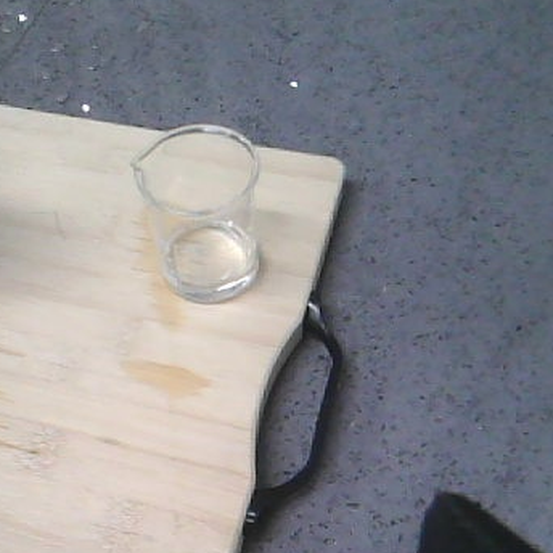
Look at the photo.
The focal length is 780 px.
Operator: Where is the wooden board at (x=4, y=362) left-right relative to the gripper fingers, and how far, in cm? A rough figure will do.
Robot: It comes to 8 cm left.
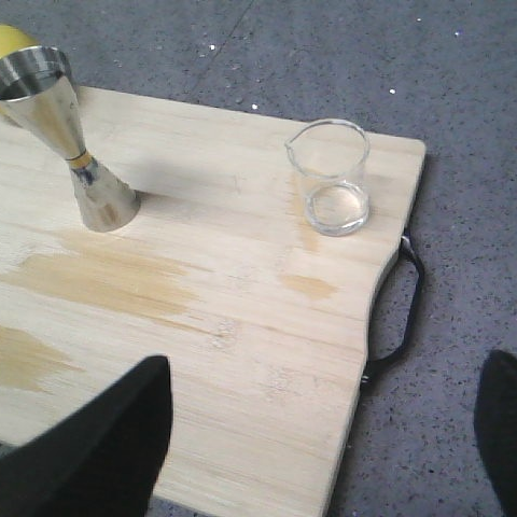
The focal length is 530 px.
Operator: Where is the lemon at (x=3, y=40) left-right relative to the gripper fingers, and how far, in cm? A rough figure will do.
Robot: It comes to 24 cm left.
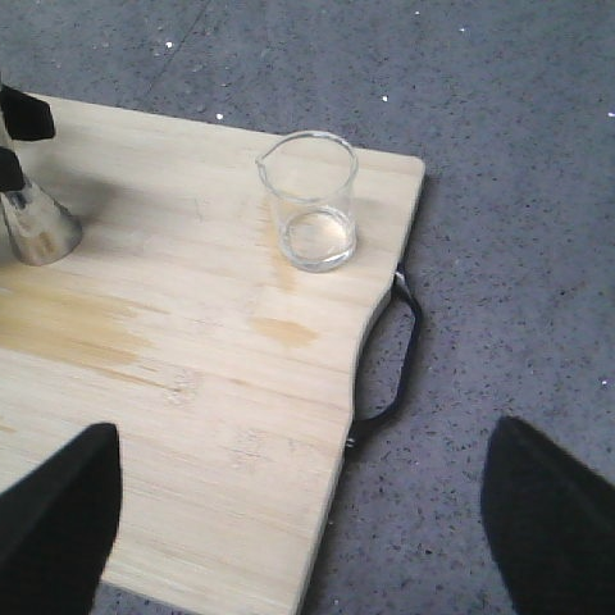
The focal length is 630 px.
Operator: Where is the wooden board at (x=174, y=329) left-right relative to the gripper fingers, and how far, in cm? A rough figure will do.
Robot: It comes to 7 cm left.
